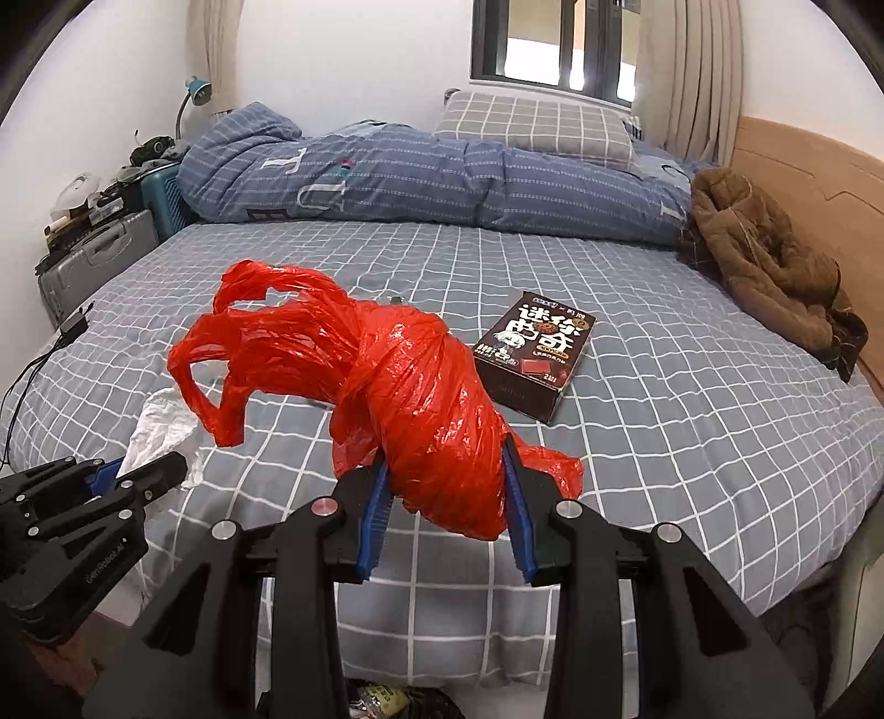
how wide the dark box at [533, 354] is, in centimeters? About 9.2 cm across.
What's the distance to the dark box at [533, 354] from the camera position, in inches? Estimated at 12.2 in.
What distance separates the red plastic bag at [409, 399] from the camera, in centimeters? Depth: 9.3 cm.
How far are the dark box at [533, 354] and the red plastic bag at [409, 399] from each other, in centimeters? Around 23.5 cm.
